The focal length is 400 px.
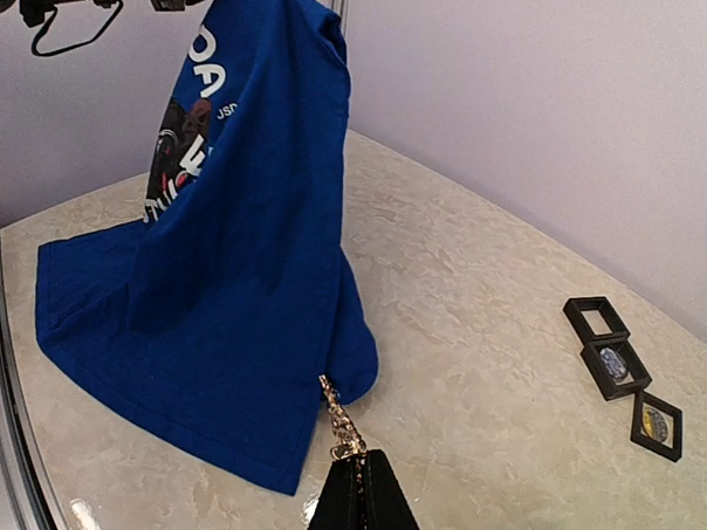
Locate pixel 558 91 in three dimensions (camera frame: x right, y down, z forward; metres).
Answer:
(0.309, -0.259, 0.505)

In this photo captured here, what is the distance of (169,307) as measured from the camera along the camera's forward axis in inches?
13.51

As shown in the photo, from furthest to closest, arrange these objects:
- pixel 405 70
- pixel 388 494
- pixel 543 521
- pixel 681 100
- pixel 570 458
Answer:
pixel 405 70, pixel 681 100, pixel 570 458, pixel 543 521, pixel 388 494

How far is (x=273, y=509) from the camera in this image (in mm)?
250

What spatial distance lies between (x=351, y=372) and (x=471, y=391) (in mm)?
120

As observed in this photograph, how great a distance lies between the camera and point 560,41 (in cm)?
46.9

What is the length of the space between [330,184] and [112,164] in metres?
0.506

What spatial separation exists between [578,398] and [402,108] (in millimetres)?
603

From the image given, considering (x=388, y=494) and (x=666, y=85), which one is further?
(x=666, y=85)

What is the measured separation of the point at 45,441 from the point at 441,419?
13.73 inches

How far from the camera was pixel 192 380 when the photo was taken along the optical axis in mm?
319

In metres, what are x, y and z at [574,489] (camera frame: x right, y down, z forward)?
(0.194, 0.198, 0.276)

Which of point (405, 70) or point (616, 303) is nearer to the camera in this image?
point (616, 303)

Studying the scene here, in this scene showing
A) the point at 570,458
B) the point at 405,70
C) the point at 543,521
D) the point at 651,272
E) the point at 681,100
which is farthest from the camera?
the point at 405,70

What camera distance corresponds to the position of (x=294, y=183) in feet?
0.978

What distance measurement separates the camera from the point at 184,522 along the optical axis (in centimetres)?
22.9

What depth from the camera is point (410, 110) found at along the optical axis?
0.725m

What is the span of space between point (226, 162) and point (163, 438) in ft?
0.741

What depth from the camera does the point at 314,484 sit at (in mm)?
270

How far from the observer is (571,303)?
1.453ft

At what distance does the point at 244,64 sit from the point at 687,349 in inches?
25.35

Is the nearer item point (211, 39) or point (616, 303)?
point (211, 39)

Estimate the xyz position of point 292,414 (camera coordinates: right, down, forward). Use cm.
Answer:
(-4.9, 12.1, 30.3)
